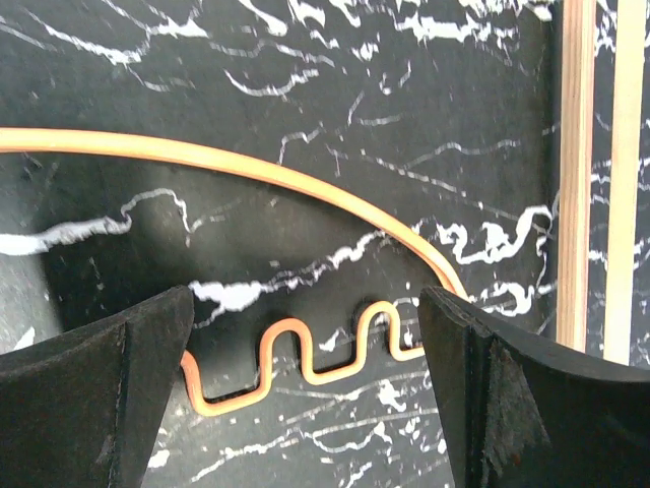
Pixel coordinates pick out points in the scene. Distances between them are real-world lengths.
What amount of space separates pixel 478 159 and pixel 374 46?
0.280 ft

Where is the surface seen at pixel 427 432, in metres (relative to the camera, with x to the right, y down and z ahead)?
(0.056, 0.102, 0.220)

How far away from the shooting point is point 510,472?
0.082m

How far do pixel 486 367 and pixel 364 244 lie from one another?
0.105 metres

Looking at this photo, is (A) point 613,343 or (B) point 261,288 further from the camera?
(A) point 613,343

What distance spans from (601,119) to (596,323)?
0.147 metres

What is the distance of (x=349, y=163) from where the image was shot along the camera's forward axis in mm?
183

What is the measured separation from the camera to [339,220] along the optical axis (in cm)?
18.2

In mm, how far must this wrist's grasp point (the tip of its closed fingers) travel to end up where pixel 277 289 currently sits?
25

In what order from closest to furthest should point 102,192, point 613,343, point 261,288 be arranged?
1. point 102,192
2. point 261,288
3. point 613,343

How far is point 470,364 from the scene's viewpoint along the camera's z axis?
0.100 metres

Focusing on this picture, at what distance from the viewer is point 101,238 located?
13.8 centimetres

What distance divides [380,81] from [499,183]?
96mm

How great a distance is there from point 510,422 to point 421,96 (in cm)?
16.3

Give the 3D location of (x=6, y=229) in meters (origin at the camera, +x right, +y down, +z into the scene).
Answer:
(-0.101, -0.006, 0.125)

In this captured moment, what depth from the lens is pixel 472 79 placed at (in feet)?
0.703

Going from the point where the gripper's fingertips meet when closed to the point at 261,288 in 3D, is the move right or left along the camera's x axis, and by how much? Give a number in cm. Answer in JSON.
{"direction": "left", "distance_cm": 1.9}

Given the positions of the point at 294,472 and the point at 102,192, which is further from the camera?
the point at 294,472

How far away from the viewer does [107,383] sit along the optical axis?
0.091 m

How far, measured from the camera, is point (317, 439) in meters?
0.186

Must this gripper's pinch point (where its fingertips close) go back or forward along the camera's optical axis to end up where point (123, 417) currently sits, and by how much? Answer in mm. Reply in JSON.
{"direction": "back", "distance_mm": 51}

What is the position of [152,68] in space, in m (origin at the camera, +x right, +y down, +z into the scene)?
(-0.062, -0.064, 0.141)

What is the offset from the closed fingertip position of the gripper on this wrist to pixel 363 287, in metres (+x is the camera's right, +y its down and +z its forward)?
(0.026, 0.002, 0.042)

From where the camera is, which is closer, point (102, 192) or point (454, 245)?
point (102, 192)

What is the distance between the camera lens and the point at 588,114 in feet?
0.766

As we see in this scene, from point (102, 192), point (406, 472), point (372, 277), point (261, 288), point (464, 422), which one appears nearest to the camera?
point (464, 422)

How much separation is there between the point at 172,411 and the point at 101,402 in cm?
7.3
